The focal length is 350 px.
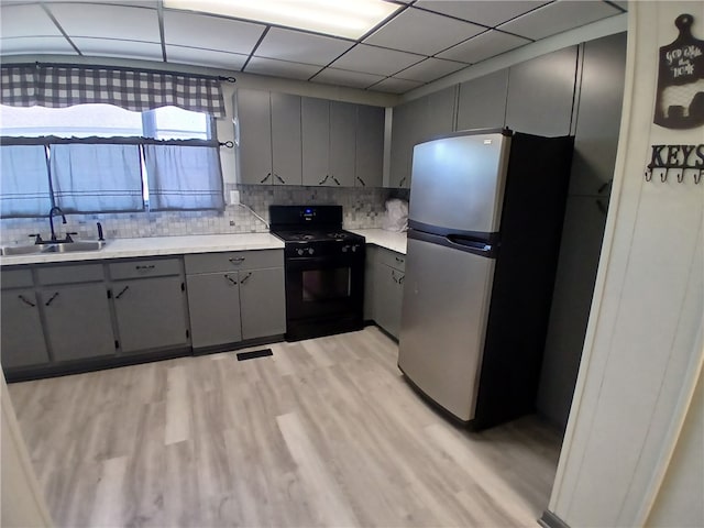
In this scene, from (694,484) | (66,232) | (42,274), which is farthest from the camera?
(66,232)

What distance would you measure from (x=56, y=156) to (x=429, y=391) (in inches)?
125

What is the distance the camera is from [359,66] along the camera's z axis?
110 inches

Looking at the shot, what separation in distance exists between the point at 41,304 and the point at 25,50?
69.9 inches

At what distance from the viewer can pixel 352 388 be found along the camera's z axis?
2439 mm

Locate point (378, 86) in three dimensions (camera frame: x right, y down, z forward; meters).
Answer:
(0.26, -1.73, 3.39)

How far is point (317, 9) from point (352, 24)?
26 centimetres

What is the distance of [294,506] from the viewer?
5.10ft

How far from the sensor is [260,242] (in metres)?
2.90

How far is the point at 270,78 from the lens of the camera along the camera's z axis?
3.15m

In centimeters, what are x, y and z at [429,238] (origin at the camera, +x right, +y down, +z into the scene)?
(47, -16, 211)

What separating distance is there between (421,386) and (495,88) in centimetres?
202

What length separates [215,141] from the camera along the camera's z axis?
9.96ft

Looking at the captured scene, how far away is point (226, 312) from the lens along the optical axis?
285 centimetres

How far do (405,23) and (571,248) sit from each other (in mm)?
1591

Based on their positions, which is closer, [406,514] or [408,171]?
[406,514]

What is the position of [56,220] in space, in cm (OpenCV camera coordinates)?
(-229, -34, 271)

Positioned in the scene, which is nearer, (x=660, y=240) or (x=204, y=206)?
(x=660, y=240)

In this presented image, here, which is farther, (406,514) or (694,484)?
(406,514)

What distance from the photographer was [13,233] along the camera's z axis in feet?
8.61

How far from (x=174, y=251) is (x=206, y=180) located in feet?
2.58

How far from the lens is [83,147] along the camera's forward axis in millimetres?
2668

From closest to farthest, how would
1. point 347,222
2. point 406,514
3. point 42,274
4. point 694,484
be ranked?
point 694,484 → point 406,514 → point 42,274 → point 347,222
